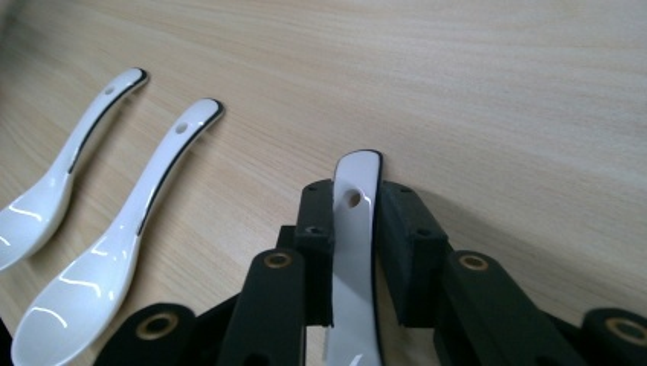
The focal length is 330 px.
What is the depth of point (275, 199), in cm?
13.3
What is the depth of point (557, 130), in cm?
9.8
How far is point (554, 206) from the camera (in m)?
0.094
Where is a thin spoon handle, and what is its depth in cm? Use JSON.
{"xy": [127, 83], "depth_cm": 18.2}
